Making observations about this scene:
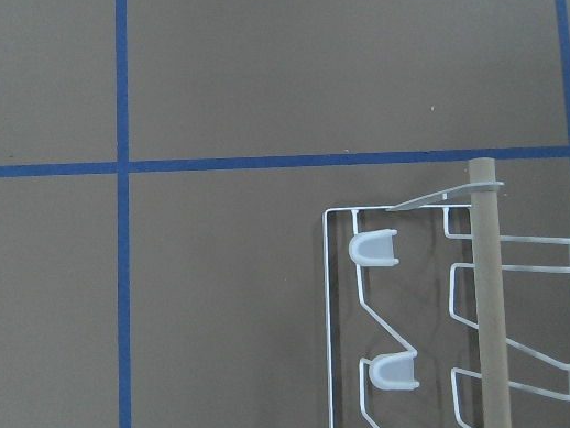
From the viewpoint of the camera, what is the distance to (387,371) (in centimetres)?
29.7

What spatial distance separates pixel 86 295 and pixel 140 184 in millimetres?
107

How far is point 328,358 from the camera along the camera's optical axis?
0.445m

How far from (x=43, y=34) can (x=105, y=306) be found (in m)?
0.251

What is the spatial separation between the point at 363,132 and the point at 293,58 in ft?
0.305

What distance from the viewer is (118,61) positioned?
454mm

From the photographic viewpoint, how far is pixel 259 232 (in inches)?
17.73

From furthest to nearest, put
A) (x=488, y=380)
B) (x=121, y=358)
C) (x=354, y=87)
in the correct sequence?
1. (x=354, y=87)
2. (x=121, y=358)
3. (x=488, y=380)

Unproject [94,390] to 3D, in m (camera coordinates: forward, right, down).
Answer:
(0.432, -0.162, 0.150)

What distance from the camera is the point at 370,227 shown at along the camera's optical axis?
17.91 inches

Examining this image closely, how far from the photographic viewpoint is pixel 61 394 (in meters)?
0.431

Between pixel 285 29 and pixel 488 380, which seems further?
pixel 285 29

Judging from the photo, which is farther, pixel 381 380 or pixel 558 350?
pixel 558 350

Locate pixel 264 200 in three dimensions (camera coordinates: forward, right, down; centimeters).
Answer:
(45.3, -1.8, -1.2)

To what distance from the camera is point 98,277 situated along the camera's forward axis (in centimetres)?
43.9

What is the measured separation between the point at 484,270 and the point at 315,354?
205 millimetres

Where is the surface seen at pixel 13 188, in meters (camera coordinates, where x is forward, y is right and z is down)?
(0.441, -0.238, -0.022)

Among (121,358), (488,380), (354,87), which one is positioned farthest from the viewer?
(354,87)

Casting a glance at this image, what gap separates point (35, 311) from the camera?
435mm

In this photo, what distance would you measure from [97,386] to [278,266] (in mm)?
185

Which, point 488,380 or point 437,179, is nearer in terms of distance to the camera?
point 488,380

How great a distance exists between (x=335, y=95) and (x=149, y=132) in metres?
0.171

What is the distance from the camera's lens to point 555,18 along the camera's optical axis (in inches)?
18.93
